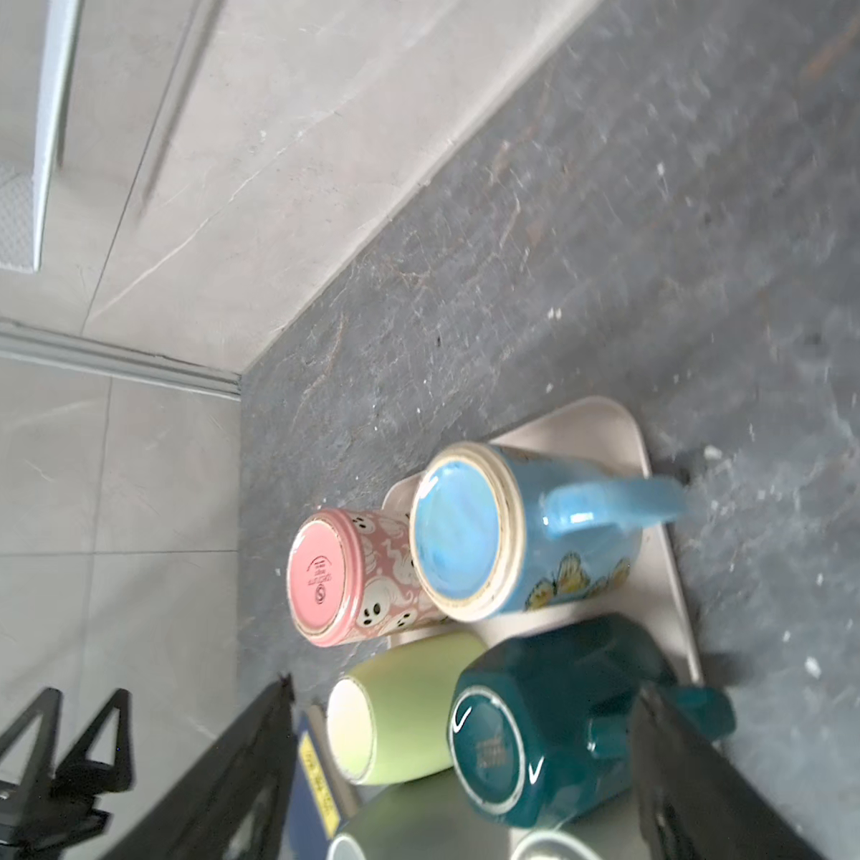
If the pink mug located at (342,582) tows the dark teal mug located at (550,728) behind it, which way is the pair heading in the image, left or right?
=> left
Towing the dark teal mug located at (550,728) and the pink mug located at (342,582) away from the lens together, is the dark teal mug located at (550,728) the trailing one?
=> yes
Is it accurate to tell a viewer of this photo that the dark teal mug located at (550,728) sits on the right side of the pink mug located at (342,582)?
=> yes
Taking image rows numbered from the top, is the row of the dark teal mug located at (550,728) minus the row of the pink mug located at (342,582) positive or negative?
=> positive
